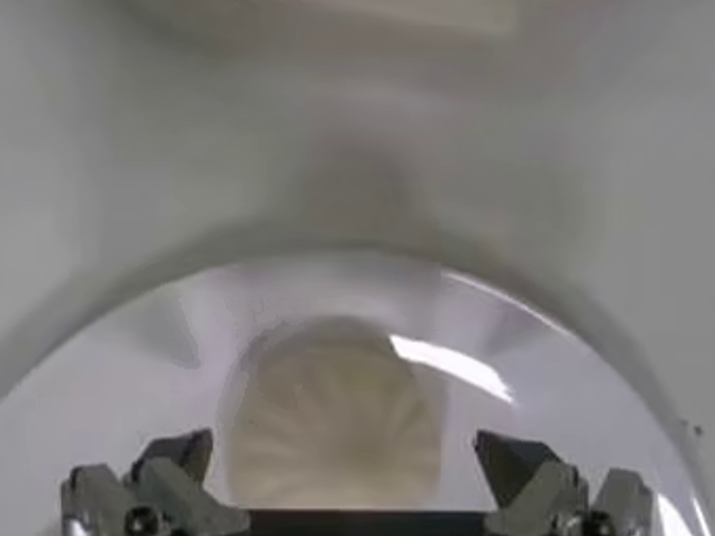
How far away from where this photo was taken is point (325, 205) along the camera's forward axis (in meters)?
0.286

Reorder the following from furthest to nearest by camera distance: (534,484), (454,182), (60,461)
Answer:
1. (454,182)
2. (60,461)
3. (534,484)

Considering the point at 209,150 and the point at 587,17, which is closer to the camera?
the point at 209,150

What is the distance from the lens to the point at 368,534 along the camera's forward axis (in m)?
0.154

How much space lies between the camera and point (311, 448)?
0.265 meters

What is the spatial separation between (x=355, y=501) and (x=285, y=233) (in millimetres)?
109

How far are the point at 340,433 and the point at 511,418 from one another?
0.071m

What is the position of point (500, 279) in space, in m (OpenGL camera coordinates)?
(0.060, -0.005, -0.298)

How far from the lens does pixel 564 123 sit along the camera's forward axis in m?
0.312

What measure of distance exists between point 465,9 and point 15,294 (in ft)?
0.732

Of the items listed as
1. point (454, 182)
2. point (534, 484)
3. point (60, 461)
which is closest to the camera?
point (534, 484)

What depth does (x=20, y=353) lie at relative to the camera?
25.6 cm

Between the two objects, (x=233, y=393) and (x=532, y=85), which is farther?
(x=532, y=85)

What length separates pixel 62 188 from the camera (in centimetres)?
26.6

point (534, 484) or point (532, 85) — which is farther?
point (532, 85)

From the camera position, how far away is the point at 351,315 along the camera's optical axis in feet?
0.886

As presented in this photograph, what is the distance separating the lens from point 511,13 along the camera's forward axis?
12.32 inches

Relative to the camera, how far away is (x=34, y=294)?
0.851 feet

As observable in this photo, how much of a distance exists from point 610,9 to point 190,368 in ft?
0.804

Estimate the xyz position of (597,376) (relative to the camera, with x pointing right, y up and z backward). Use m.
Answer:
(0.095, -0.043, -0.281)

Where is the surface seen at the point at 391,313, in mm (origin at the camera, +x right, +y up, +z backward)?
(13, -18, -273)

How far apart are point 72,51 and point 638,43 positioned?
0.814ft

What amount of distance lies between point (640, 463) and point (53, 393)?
0.229 metres
